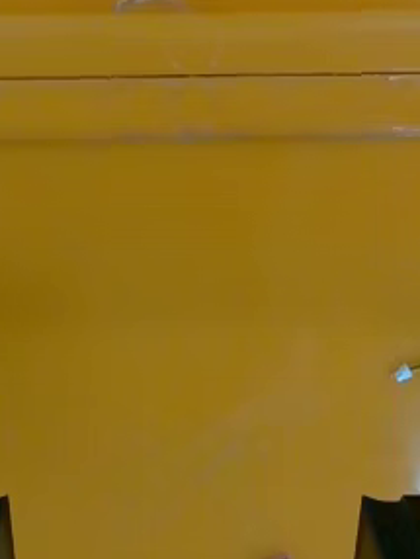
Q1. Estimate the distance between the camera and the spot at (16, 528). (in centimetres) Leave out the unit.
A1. 31.6

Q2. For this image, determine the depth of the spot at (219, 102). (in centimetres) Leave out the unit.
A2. 19.5

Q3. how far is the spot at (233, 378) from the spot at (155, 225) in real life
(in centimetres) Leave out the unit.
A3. 6.5

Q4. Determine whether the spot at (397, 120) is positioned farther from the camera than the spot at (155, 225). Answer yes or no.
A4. no

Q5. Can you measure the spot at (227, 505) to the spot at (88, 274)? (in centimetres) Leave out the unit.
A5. 10.7

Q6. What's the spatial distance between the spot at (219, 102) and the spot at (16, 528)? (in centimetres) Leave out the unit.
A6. 20.1

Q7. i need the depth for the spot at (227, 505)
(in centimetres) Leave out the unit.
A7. 31.3

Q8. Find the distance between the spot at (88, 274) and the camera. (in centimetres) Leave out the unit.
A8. 27.3

